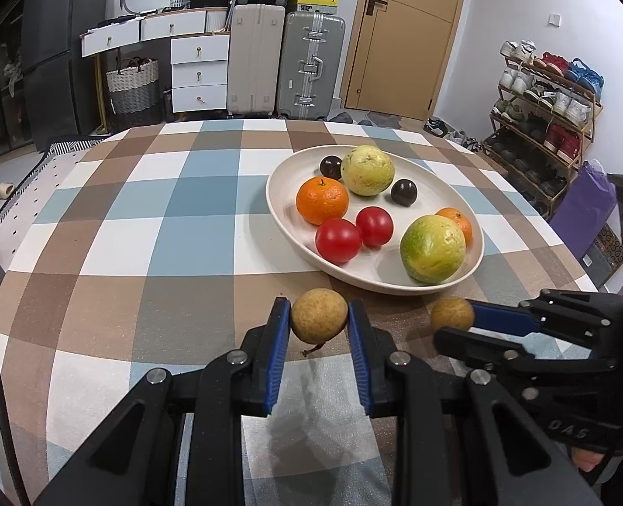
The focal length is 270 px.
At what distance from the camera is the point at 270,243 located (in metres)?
0.206

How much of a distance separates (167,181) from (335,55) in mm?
1641

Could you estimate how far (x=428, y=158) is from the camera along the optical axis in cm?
38.1

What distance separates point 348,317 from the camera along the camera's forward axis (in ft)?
0.385

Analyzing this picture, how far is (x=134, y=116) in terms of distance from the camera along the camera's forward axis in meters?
1.333

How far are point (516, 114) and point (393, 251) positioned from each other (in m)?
1.846

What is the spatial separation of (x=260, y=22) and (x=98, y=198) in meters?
1.596

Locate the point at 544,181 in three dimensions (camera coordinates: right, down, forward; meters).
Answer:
(1.337, -0.389, 1.067)

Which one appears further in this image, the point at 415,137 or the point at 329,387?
the point at 415,137

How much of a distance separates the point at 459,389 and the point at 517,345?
0.070 m

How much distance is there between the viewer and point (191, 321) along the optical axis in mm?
150

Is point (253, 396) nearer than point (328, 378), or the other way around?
point (253, 396)

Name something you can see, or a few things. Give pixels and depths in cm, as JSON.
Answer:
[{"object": "wooden door", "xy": [405, 38], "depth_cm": 178.8}]

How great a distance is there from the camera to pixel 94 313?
135 millimetres

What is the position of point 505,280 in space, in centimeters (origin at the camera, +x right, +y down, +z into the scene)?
(18.6, 3.0, 20.9)

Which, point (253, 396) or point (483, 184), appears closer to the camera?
point (253, 396)

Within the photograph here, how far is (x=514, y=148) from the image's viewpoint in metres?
1.316

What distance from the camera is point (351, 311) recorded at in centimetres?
11.2
